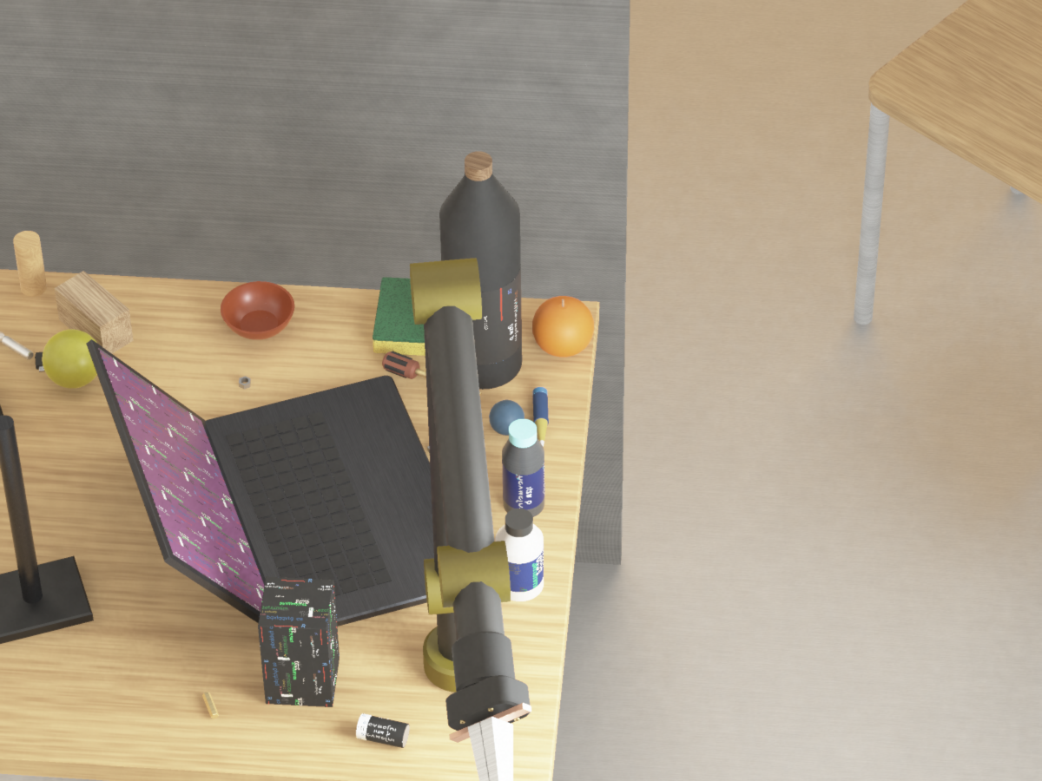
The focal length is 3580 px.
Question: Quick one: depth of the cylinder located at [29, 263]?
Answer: That's 4.11m.

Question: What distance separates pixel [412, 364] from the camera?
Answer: That's 4.04m.

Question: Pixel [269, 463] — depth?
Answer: Maybe 3.95m.

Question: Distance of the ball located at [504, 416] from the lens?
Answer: The camera is 3.97m from the ball located at [504, 416].

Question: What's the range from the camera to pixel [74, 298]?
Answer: Looks like 4.08m.

